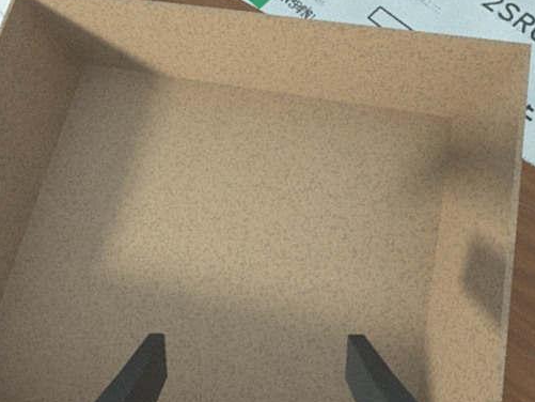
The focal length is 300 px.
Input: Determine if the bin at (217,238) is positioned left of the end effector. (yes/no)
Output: yes
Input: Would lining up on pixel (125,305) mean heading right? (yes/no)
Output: no
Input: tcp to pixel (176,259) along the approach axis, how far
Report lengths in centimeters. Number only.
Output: 9.2
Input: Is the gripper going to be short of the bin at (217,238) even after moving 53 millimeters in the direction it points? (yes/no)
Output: yes
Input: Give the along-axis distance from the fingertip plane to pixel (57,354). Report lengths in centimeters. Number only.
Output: 7.2
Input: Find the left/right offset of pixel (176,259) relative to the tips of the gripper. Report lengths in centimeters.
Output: left: 6.0
